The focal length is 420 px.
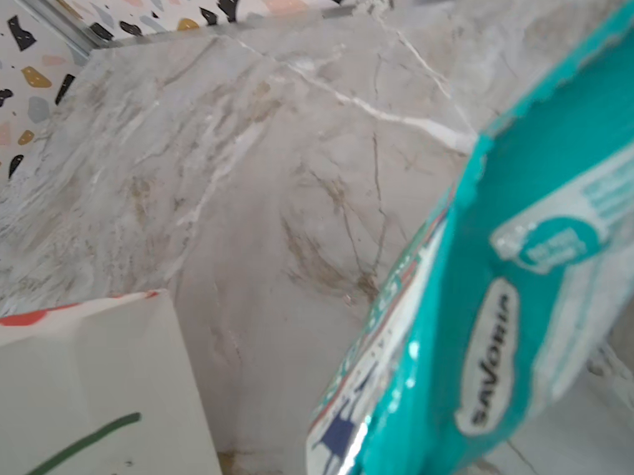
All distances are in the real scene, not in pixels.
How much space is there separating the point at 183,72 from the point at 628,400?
482 mm

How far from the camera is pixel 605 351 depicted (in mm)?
151

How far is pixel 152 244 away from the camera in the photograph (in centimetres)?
36.8

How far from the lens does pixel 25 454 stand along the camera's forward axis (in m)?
0.15

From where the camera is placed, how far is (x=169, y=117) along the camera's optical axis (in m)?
0.45

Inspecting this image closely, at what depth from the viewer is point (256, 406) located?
9.38 inches

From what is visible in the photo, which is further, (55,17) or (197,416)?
(55,17)

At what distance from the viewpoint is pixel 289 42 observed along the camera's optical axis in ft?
1.27

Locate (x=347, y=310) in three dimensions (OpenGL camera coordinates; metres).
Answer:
(0.017, -0.038, -0.232)

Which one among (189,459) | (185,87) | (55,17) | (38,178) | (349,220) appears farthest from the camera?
(55,17)

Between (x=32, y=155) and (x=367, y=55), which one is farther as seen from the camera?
(x=32, y=155)

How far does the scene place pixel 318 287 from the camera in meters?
0.25

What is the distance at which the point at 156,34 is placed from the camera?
614mm

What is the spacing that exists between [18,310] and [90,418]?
0.35 meters

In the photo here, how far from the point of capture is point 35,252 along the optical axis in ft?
1.60

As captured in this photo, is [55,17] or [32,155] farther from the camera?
[55,17]

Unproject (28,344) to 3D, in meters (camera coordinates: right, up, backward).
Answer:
(-0.107, -0.037, -0.162)

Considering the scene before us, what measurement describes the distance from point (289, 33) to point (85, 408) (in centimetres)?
33.5

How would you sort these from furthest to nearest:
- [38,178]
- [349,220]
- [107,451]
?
[38,178]
[349,220]
[107,451]

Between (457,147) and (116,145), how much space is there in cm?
40.6

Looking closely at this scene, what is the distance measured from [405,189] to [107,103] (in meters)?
0.48

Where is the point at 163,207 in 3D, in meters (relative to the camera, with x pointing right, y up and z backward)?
(-0.137, 0.025, -0.383)

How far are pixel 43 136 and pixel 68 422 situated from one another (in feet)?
1.98
